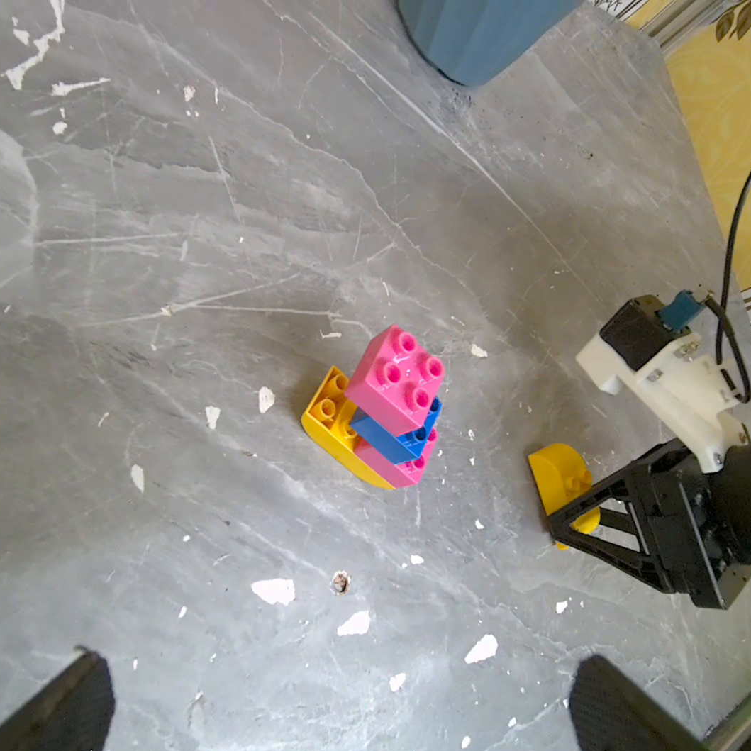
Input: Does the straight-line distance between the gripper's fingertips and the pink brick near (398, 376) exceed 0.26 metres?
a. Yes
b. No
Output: b.
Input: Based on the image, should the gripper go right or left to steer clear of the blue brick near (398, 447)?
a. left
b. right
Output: a.
